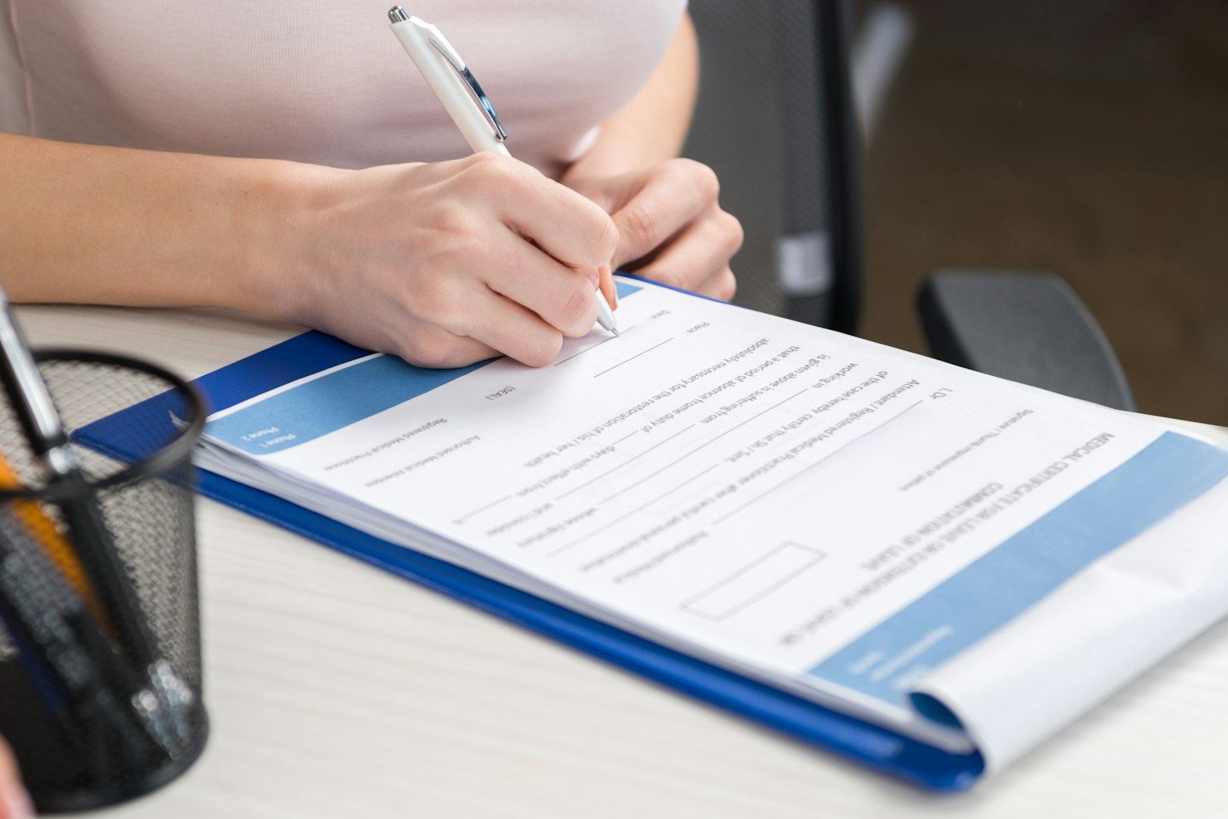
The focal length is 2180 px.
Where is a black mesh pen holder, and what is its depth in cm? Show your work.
Pixel: (64, 582)
Opposite edges: (38, 350), (86, 808)
Size in pixels = sqrt((86 - 38)**2 + (808 - 350)**2) = 461 px
Physical size ~ 11.4 cm
Depth = focal length * physical size / size in pixels = 2180 * 11.4 / 461 = 53.9 cm
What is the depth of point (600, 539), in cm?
63.1
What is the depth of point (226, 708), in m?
0.578
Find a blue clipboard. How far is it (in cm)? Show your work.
Pixel: (525, 603)
Opposite edges: (106, 416), (957, 791)
Size in pixels = sqrt((957 - 106)**2 + (791 - 416)**2) = 930 px
Physical size ~ 25.8 cm
Depth = focal length * physical size / size in pixels = 2180 * 25.8 / 930 = 60.5 cm
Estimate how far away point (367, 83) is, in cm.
89.7
